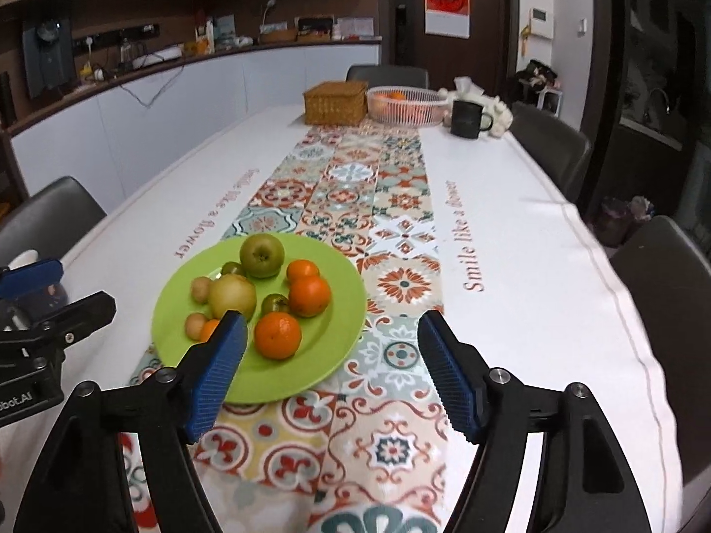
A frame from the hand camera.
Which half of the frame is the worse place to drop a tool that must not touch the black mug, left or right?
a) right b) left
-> a
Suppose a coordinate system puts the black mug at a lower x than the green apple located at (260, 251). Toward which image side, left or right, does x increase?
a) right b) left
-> b
